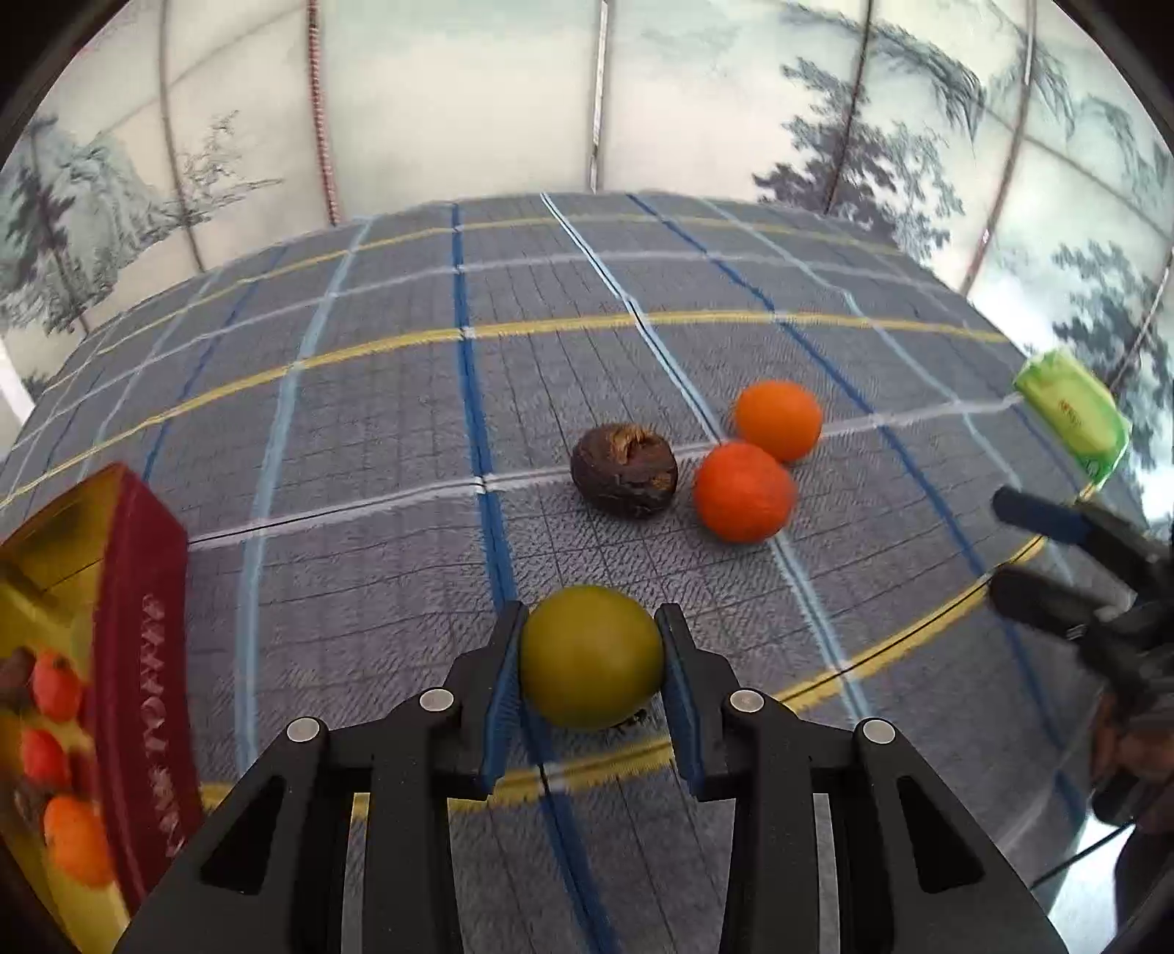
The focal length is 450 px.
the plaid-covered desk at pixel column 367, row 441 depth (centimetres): 18.3
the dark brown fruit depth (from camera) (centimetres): 14.9
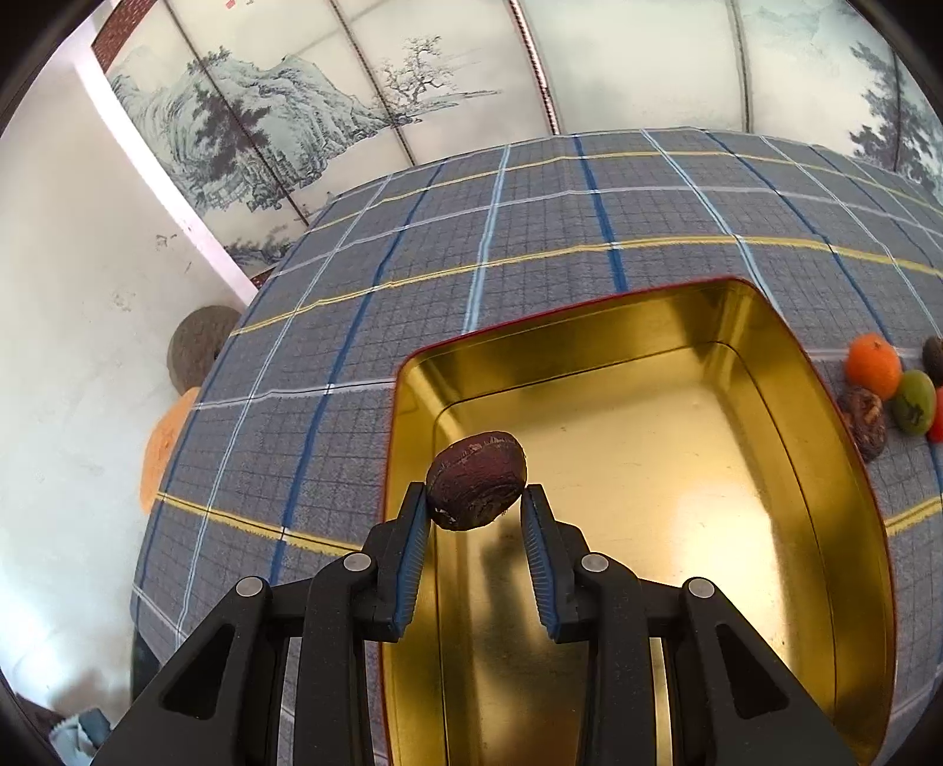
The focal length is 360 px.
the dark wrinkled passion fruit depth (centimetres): 10.4
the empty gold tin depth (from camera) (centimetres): 11.4
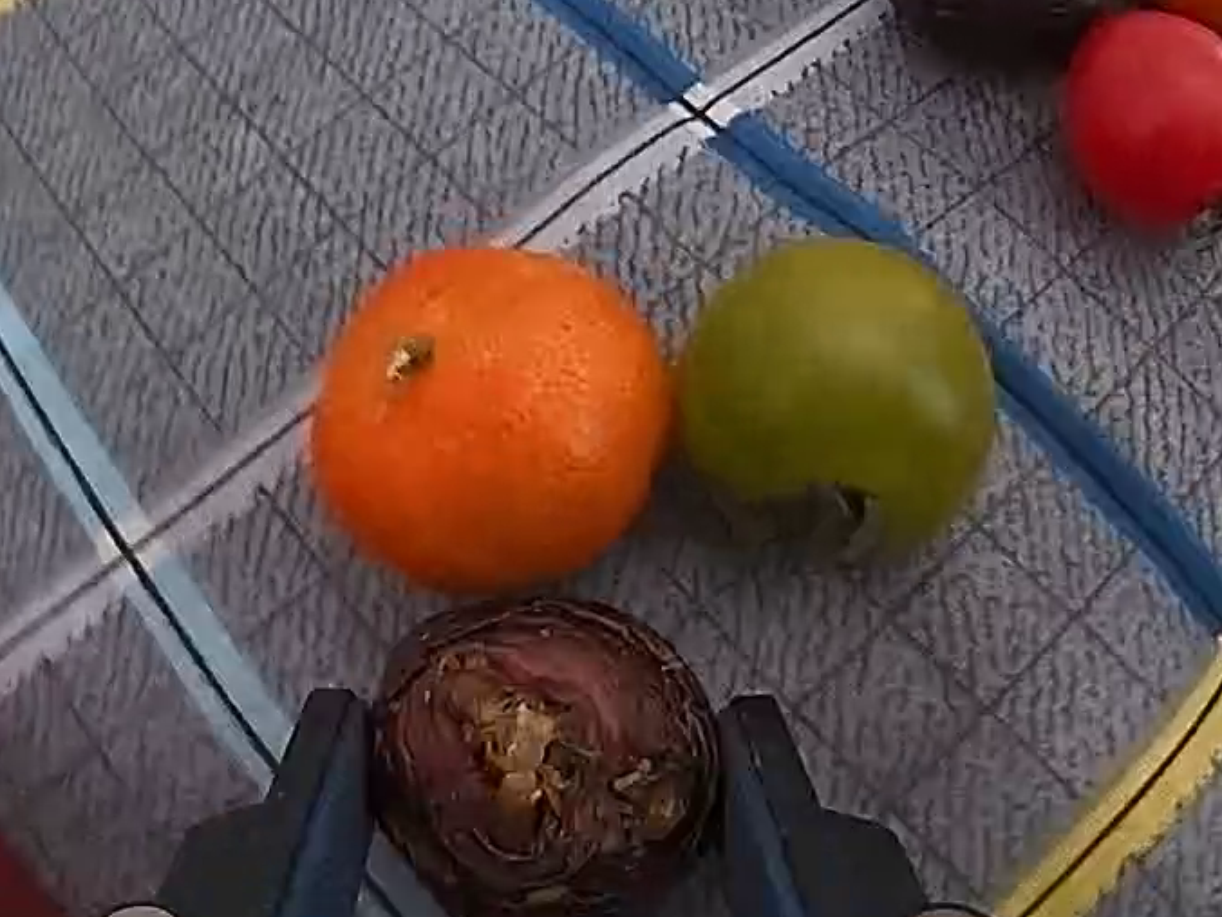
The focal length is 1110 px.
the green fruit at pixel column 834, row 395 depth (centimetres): 11.0
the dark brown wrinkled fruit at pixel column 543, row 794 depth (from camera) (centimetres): 10.3
